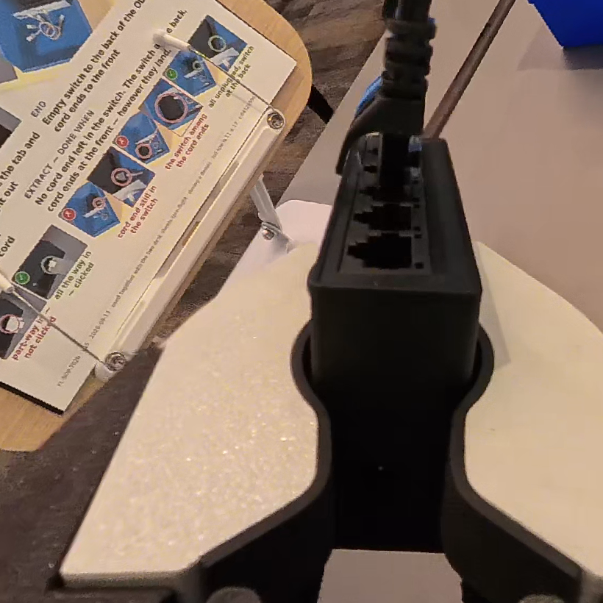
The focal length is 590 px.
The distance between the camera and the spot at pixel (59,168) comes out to 15 inches.
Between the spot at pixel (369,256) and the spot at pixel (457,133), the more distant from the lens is the spot at pixel (457,133).
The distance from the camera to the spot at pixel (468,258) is 3 inches.
